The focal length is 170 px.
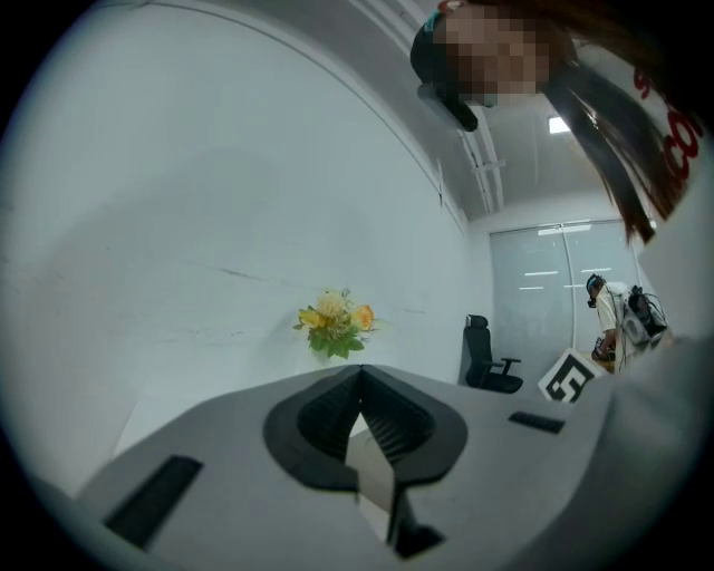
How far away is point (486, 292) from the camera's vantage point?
1.75m

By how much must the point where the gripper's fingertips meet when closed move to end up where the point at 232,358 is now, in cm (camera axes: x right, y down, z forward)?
(-28.5, 11.0, 19.7)

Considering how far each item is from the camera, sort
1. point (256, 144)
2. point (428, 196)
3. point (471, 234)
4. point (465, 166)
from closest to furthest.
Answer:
point (256, 144) → point (428, 196) → point (465, 166) → point (471, 234)

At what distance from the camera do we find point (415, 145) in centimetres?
106.7

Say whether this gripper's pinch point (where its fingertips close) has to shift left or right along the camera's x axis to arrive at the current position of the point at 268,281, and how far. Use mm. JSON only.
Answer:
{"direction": "left", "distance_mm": 219}

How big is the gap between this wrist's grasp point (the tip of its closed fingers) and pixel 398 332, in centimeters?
67.4

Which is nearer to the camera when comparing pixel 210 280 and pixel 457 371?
pixel 210 280

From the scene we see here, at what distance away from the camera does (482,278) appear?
1.81 meters

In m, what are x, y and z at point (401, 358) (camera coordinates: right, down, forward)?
(0.209, 0.349, 0.749)

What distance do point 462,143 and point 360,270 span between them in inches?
62.42

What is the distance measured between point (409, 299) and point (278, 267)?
629mm

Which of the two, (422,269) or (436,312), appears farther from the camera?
(436,312)

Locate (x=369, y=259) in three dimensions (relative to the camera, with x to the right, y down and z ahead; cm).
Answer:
(4.8, -9.7, 61.9)

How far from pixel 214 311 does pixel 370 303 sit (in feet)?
1.56

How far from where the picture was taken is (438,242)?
44.18 inches

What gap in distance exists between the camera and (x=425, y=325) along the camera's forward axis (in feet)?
3.06

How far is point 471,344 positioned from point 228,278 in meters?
1.93

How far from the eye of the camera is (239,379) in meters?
0.31

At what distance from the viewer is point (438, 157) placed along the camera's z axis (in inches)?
54.28

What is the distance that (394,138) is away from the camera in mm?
789

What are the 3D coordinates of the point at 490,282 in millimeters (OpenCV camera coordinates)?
(1630, -32, 1745)

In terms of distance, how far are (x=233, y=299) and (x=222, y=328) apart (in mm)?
68

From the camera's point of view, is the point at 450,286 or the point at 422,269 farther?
the point at 450,286

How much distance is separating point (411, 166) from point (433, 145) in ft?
2.88

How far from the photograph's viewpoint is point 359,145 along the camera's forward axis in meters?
0.59

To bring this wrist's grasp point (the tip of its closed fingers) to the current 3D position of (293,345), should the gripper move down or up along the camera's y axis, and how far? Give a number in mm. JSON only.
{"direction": "down", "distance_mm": 103}

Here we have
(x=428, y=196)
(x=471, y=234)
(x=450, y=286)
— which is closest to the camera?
(x=428, y=196)
